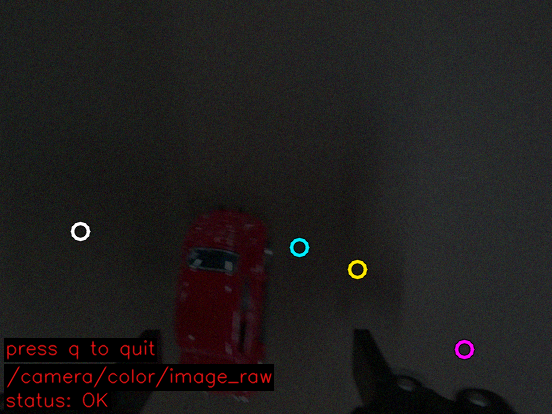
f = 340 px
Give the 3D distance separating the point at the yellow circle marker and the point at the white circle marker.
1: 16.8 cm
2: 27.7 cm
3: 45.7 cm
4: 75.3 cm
1
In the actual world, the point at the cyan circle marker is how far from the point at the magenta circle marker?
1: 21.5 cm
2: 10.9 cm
2
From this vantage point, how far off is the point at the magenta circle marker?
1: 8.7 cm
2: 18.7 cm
2
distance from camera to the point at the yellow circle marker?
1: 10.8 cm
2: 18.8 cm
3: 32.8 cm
2
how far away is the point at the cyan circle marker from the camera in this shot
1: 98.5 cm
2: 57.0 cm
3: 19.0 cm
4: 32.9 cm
3
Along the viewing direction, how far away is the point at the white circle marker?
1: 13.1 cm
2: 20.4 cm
2
